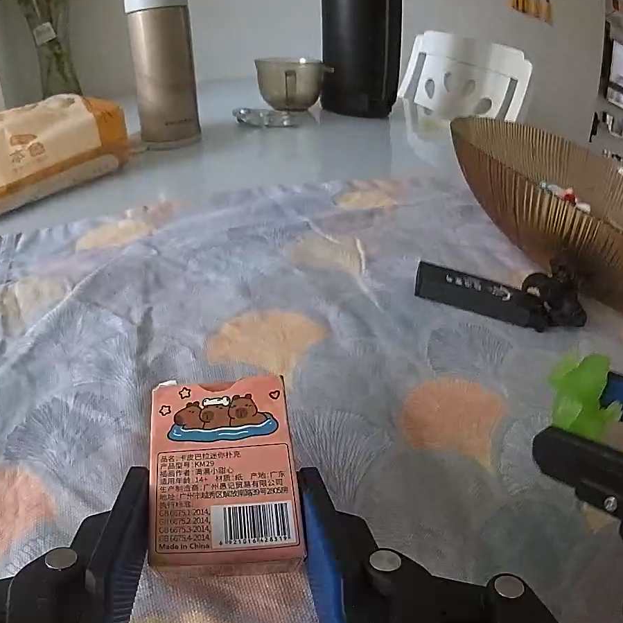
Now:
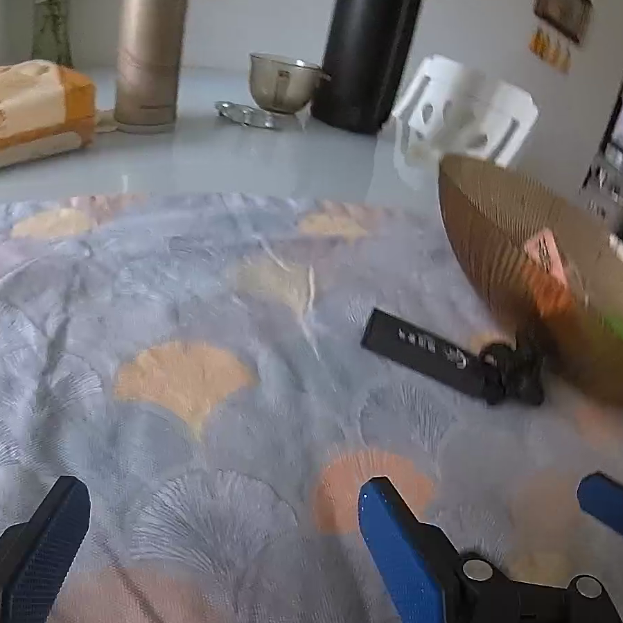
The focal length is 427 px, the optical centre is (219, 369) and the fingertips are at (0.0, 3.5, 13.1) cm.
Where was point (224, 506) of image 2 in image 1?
[326, 438]
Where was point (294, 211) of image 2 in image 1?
[330, 192]
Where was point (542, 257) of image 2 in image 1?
[560, 191]
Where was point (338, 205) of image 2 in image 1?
[368, 182]
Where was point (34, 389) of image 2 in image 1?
[133, 367]
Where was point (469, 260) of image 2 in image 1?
[495, 205]
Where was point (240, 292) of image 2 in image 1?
[300, 265]
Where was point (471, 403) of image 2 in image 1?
[521, 331]
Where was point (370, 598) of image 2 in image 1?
[468, 500]
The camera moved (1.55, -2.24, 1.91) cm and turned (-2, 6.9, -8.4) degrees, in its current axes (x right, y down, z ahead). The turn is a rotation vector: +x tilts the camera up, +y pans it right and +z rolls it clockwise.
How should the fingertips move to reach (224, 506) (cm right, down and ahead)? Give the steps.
Match in image 1: (326, 438)
Lens distortion: small
Without the rotation = (326, 438) rotated by (2, -6.9, 8.4) degrees = (263, 432)
Parallax in y = 432 - 506 = -74 px
Pixels from centre = 432 - 369 = 63 px
Depth = (focal length * move down - pixels from centre * move ahead) / parallax = (427 * (-2.24) - 63 * 1.91) / (-74) = (-956.48 - 120.33) / (-74) = -1076.81 / (-74) = 14.6 cm
Right of the camera: about 0.2 cm
Down from the camera: about 4.9 cm
Offset = (right, down, depth) - fingertips = (0.2, 4.9, 14.6) - (0.0, 3.5, 13.1) = (0.2, 1.4, 1.5) cm
Is that point where the fingertips would close? maybe
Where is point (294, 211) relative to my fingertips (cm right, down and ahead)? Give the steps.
Match in image 1: (330, 192)
Lens distortion: too large to triangulate
Estimated depth: about 29.3 cm
Right of the camera: about 5.5 cm
Down from the camera: about -11.6 cm
Offset = (right, down, depth) - fingertips = (5.5, -11.6, 29.3) - (0.0, 3.5, 13.1) = (5.5, -15.1, 16.2) cm
Is that point where the fingertips would close? no
